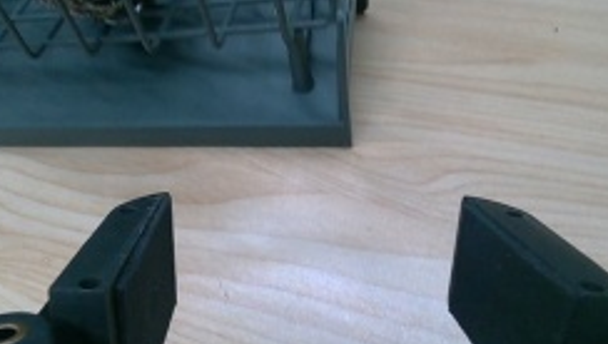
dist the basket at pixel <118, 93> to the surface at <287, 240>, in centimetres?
It comes to 10.7 centimetres.
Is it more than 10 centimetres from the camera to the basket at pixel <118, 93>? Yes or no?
yes
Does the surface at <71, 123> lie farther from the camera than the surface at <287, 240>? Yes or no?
yes
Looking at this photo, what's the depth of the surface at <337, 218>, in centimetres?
20.0 centimetres or so.
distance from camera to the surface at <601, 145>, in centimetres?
Around 20.5 centimetres.
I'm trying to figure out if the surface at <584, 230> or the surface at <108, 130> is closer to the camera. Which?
Pretty sure it's the surface at <584, 230>.
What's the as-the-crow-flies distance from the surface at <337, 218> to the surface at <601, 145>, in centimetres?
That's roughly 10.0 centimetres.
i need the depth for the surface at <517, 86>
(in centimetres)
Estimated at 23.0 centimetres.
